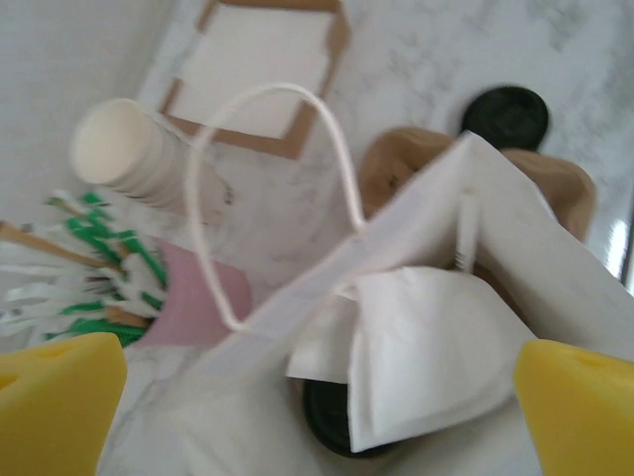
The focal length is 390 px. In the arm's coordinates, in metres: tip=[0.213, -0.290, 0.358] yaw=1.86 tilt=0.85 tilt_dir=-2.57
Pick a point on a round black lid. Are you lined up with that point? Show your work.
Round black lid: at (509, 114)
Going straight down, the gripper lands at: (395, 357)
Error right in the picture ≈ 0.113 m
Error up in the picture ≈ 0.247 m
Picture right, in the arm's axes = (cos(yaw), sin(yaw)) = (cos(1.86), sin(1.86)) = (-0.285, 0.958)
Picture up, in the arm's axes = (-sin(yaw), cos(yaw)) = (-0.958, -0.285)
Move = error right · picture right + error up · picture up = 0.113 · (-0.285, 0.958) + 0.247 · (-0.958, -0.285) = (-0.269, 0.038) m
Goal = tip + move = (0.213, -0.290) + (-0.269, 0.038) = (-0.056, -0.252) m
Length of the move = √((-0.269)² + 0.038²) = 0.272 m
Lined up (within 0.02 m)? 0.272 ≥ 0.02, so no
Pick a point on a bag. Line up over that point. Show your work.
Bag: at (232, 412)
Going straight down, the gripper lands at: (395, 357)
Error right in the picture ≈ -0.101 m
Error up in the picture ≈ -0.035 m
Picture right, in the arm's axes = (cos(yaw), sin(yaw)) = (cos(1.86), sin(1.86)) = (-0.285, 0.958)
Picture up, in the arm's axes = (-sin(yaw), cos(yaw)) = (-0.958, -0.285)
Move = error right · picture right + error up · picture up = -0.101 · (-0.285, 0.958) + (-0.035) · (-0.958, -0.285) = (0.062, -0.087) m
Goal = tip + move = (0.213, -0.290) + (0.062, -0.087) = (0.275, -0.377) m
Length of the move = √(0.062² + (-0.087)²) = 0.107 m
Lined up to begin with (within 0.02 m)? 0.107 ≥ 0.02, so no
